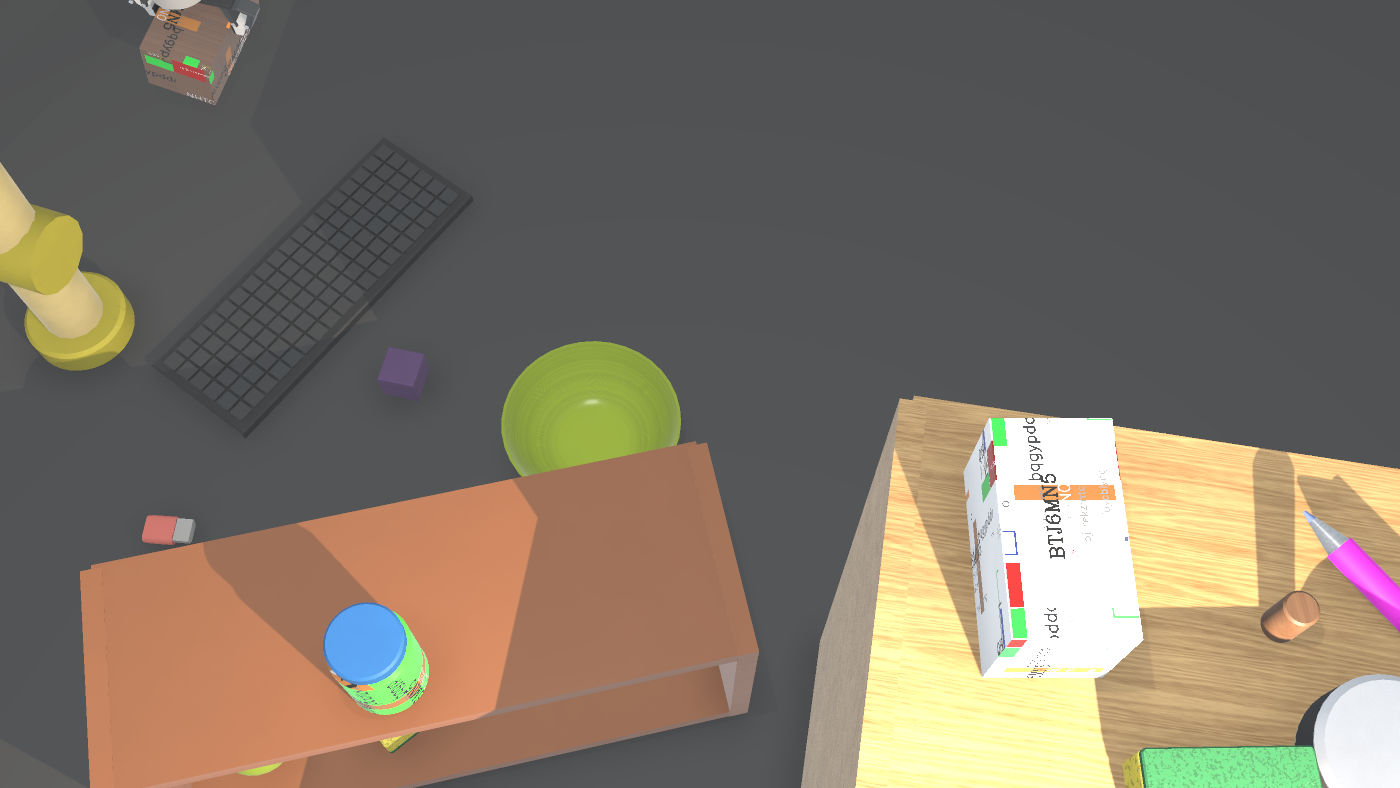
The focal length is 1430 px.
checking depth order, the bowl @ column 588, row 408 or the box @ column 1050, row 549 nearer the camera?
=> The box.
please estimate depth for the cube @ column 403, row 373
Answer in metres.
=> Its depth is about 1.45 m.
Estimate the real-world distance between point column 618, row 732 and the plug @ column 168, row 530. Answer in metres.
=> It's about 0.49 m.
what depth is the plug @ column 168, row 530 at
Answer in metres.
=> That's 1.40 m.
Can you tell if point column 318, row 781 is closer to the camera than point column 173, row 119? Answer yes or no.
=> Yes.
Estimate how far the cube @ column 403, row 373 lies from the box @ column 1050, row 549 in the physical scene. Answer in metres.
=> The distance is about 0.86 m.
What's the camera depth reading for point column 736, row 373 in metres?
=> That's 1.50 m.
How far back is point column 214, row 50 relative to point column 574, row 642, as seen by the camera in metres?
=> by 0.36 m
